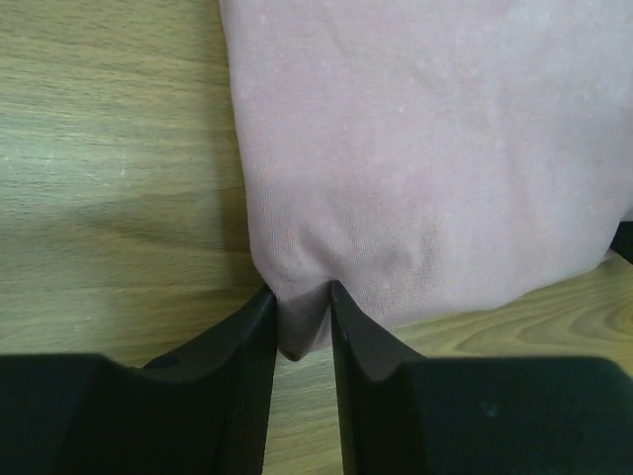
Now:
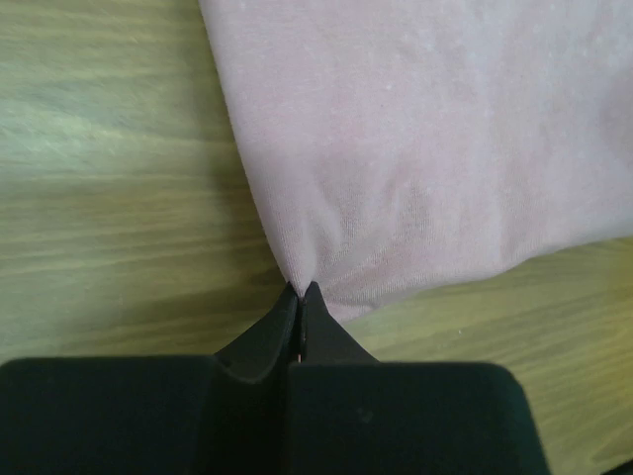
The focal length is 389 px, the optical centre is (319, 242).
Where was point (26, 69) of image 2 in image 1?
[75, 191]
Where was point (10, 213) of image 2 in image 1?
[43, 327]
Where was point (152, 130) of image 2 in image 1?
[187, 243]
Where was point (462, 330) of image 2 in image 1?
hidden
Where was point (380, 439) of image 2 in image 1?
on the gripper
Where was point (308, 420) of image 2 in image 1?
on the gripper
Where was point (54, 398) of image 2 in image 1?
on the gripper
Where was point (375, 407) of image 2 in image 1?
on the gripper
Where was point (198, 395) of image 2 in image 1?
on the gripper
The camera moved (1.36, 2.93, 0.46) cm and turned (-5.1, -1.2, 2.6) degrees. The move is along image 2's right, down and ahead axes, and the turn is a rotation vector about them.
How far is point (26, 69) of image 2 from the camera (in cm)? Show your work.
Same point in image 1: (75, 191)
Lens distortion: small
With the camera's turn undone = (75, 191) rotated by (5.1, 1.2, -2.6) degrees = (80, 167)
Shift in y = 167 − 69 = 98 px
Pixels from centre = 167 − 242 = -75 px
Depth = (focal length × move down − pixels from centre × move ahead) / shift = (389 × 2.93 − (-75) × 0.46) / 98 = (1139.77 − (-34.5)) / 98 = 1174.27 / 98 = 12.0 cm
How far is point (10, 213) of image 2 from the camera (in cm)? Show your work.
Same point in image 1: (43, 327)
Lens distortion: small
With the camera's turn undone = (43, 327) rotated by (5.1, 1.2, -2.6) degrees = (63, 302)
Shift in y = 302 − 213 = 89 px
Pixels from centre = 302 − 242 = 60 px
Depth = (focal length × move down − pixels from centre × move ahead) / shift = (389 × 2.93 − 60 × 0.46) / 89 = (1139.77 − 27.6) / 89 = 1112.17 / 89 = 12.5 cm
